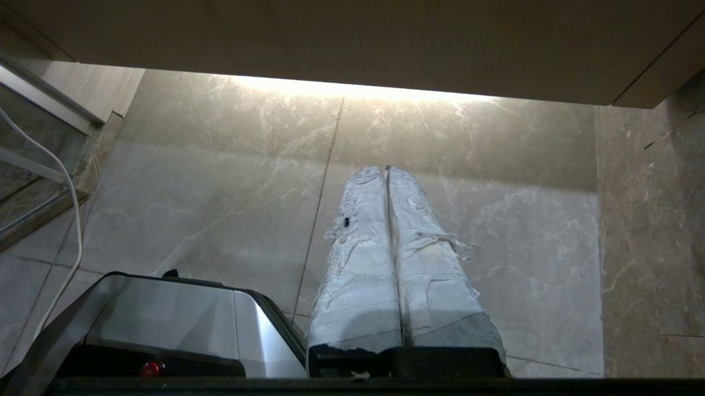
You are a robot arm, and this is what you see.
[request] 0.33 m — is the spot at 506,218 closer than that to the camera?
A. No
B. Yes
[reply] A. No
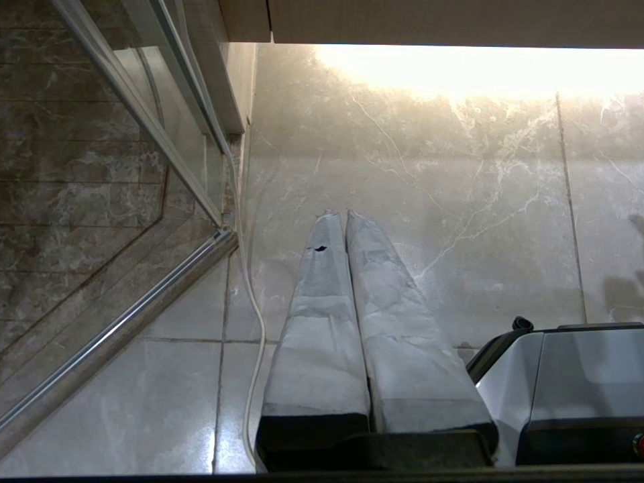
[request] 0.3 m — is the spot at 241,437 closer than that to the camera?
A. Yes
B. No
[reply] B. No
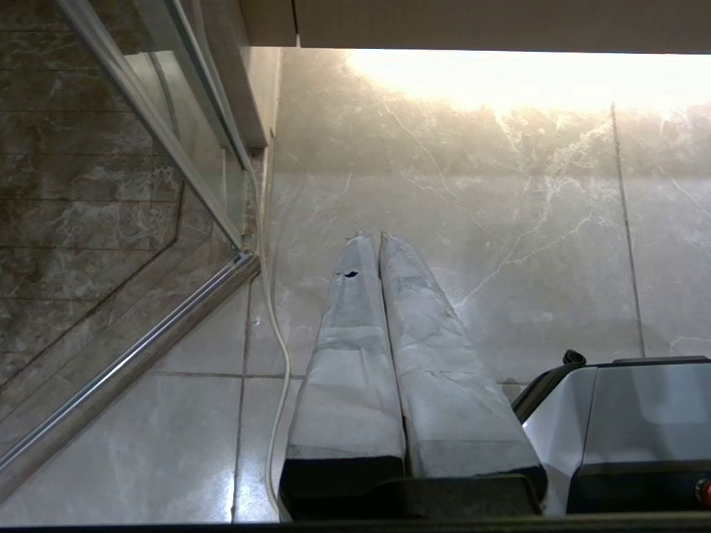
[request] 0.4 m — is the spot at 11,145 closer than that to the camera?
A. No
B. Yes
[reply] A. No
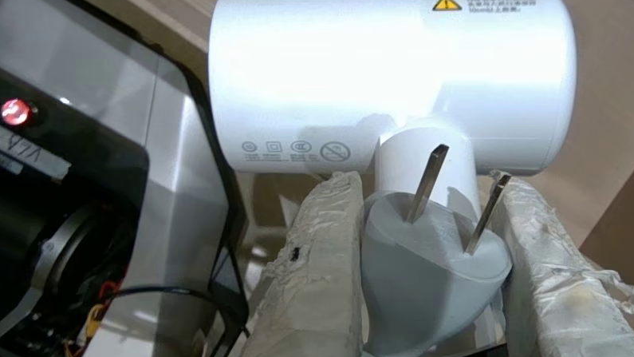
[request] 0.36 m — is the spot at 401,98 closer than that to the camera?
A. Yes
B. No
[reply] A. Yes
